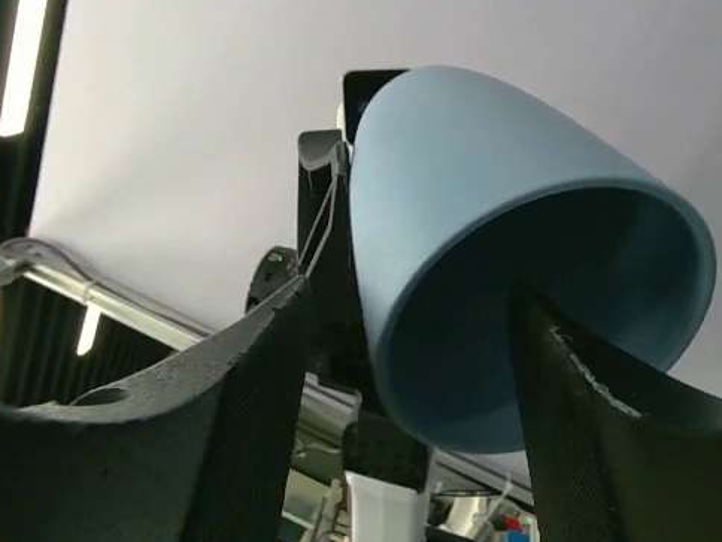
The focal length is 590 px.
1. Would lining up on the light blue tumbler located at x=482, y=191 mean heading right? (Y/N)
Y.
